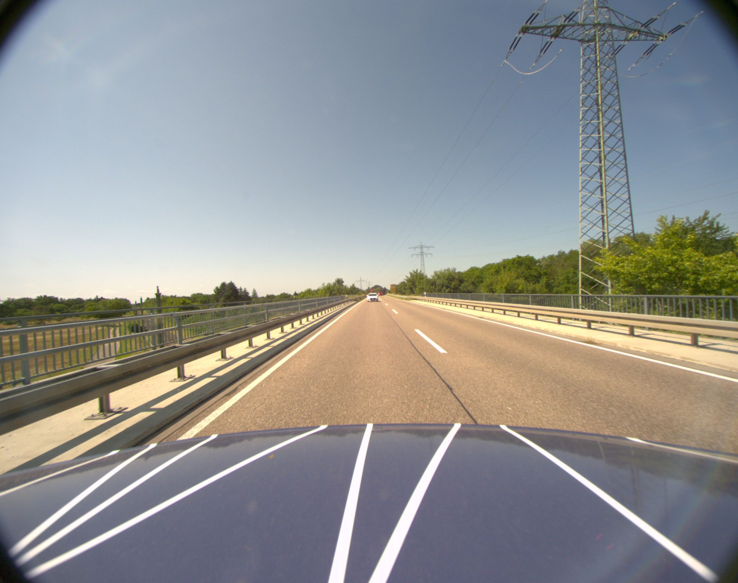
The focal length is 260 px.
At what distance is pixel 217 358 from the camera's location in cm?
522

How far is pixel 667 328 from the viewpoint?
5.75 m

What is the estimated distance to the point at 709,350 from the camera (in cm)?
549

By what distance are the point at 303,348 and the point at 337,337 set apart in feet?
6.40

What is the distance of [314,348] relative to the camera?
796 cm

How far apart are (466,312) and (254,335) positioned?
1331 cm

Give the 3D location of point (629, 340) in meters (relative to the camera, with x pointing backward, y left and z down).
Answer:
(-6.86, -6.84, 1.22)

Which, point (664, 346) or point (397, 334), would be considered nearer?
point (664, 346)

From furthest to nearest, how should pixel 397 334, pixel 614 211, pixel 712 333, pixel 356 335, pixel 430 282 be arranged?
1. pixel 430 282
2. pixel 614 211
3. pixel 356 335
4. pixel 397 334
5. pixel 712 333

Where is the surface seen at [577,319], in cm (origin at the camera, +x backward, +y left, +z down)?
(-820, -656, 80)

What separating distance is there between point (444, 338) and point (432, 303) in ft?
59.7

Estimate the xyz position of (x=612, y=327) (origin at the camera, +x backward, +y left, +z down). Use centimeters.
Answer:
(-847, -790, 109)

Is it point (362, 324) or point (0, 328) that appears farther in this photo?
point (362, 324)

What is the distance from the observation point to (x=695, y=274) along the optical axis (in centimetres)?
970

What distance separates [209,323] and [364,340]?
5902 mm

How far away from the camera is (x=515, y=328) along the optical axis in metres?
10.2

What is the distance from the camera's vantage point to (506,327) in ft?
34.2

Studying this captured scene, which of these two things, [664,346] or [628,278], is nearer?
[664,346]

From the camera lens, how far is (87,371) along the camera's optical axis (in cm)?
550

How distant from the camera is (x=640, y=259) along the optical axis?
10.2 m

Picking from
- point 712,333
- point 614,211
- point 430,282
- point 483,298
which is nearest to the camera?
point 712,333

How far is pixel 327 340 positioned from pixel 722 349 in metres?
9.77

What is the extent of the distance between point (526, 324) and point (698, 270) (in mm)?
5792
